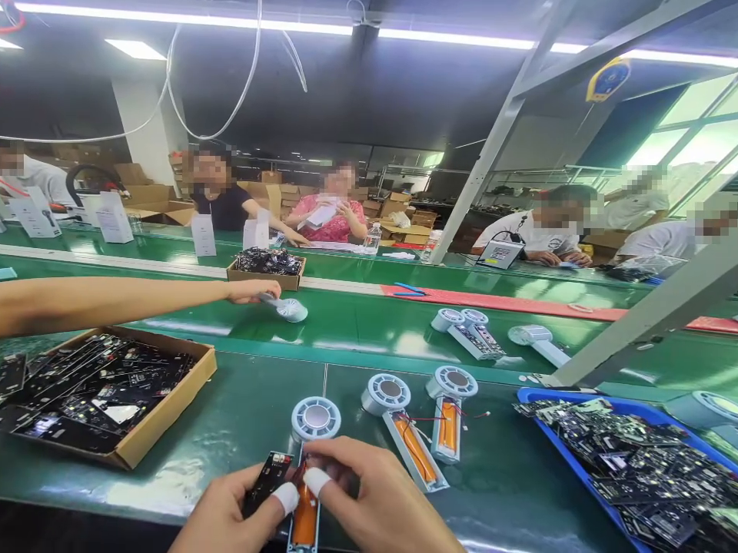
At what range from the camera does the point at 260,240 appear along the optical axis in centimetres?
78.7

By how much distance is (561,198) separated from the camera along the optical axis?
1445mm

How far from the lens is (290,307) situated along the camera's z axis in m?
0.513

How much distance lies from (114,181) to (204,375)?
1584 mm

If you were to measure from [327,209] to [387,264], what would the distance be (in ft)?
1.433

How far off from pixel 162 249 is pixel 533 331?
1.478 metres

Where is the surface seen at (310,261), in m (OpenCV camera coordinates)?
(-0.301, -0.100, 1.206)

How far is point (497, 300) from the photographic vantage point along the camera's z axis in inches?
34.73

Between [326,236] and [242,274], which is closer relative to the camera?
[242,274]

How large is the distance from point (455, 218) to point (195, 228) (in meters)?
0.964

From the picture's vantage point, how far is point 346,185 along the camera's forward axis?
4.211 feet

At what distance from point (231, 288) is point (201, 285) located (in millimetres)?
62

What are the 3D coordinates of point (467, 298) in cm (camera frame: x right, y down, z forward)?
(29.6, 9.2, 84.9)

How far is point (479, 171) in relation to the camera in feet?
3.055

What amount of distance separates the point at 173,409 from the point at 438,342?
560mm

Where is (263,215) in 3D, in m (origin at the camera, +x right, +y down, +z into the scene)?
(-0.370, -0.292, 0.801)

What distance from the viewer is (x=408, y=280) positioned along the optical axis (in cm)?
128.5

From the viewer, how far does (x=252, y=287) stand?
46.2cm

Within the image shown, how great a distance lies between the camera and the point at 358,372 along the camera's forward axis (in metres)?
0.436
